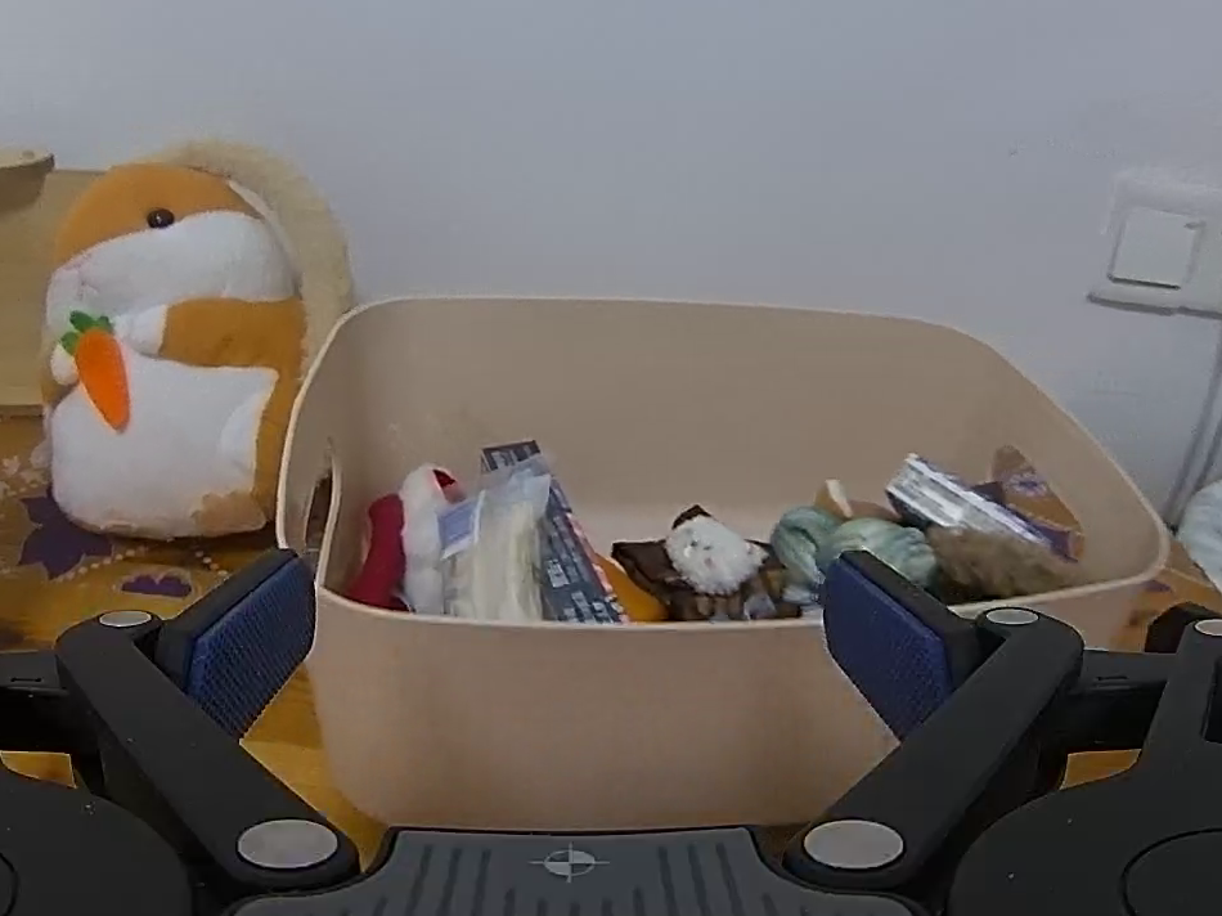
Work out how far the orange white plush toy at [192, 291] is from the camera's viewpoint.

0.376 meters

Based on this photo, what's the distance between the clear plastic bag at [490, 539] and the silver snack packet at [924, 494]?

0.159 meters

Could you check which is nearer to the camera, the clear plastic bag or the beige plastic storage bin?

The clear plastic bag

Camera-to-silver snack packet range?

0.334 meters

